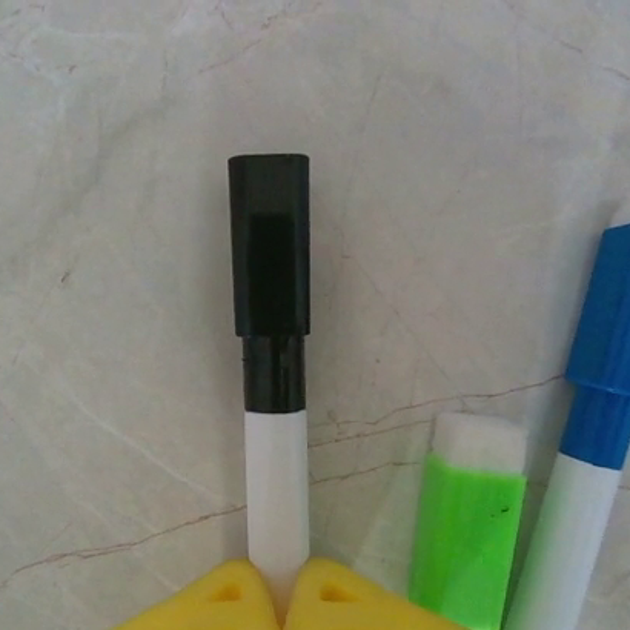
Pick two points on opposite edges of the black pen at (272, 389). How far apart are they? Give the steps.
True span ≈ 5.9 cm
Edge pixels: (268, 156), (277, 606)
Apparent span = √((277 − 268)² + (606 − 156)²) = 450 px
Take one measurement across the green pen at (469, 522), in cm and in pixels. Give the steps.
True span ≈ 1.5 cm
Edge pixels: (416, 514), (518, 531)
Apparent span = √((518 − 416)² + (531 − 514)²) = 103 px
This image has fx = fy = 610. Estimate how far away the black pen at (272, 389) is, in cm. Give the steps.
Depth = focal length × true span / apparent span = 610 × 5.9 / 450 = 8.0 cm
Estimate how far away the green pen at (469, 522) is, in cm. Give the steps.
Depth = focal length × true span / apparent span = 610 × 1.5 / 103 = 8.9 cm
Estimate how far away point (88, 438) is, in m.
0.093
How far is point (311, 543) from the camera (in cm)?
9.6
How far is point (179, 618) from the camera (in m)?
0.073
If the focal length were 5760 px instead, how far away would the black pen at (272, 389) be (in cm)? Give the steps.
Depth = focal length × true span / apparent span = 5760 × 5.9 / 450 = 75.5 cm
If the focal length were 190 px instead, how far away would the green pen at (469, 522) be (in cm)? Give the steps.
Depth = focal length × true span / apparent span = 190 × 1.5 / 103 = 2.8 cm
